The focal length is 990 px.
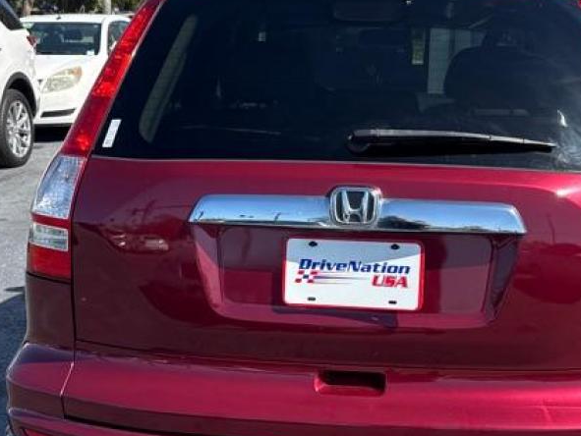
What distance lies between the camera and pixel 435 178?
2.40 meters

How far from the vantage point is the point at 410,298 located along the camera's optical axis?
7.81ft

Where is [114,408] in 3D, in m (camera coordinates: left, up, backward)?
(0.44, -0.48, -2.46)

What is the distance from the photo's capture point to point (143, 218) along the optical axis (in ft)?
8.14

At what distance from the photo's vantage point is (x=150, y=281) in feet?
8.15

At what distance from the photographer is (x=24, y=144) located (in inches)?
421

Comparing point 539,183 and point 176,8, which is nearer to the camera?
point 539,183

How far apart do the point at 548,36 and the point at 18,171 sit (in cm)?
847

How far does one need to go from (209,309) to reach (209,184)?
312mm

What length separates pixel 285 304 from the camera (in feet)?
7.94

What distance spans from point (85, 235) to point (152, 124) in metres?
0.35

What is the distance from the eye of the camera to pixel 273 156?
250 cm

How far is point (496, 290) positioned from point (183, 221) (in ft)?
2.58

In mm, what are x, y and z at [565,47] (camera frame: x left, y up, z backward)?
(-746, 461, -2660)

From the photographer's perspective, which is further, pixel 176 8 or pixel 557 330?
pixel 176 8

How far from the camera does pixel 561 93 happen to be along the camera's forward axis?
2.57 meters

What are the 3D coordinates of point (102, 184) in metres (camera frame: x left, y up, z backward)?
(0.48, 0.09, -2.55)

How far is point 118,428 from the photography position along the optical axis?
2.46 m

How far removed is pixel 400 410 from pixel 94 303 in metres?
0.82

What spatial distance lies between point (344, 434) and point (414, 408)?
0.18 metres
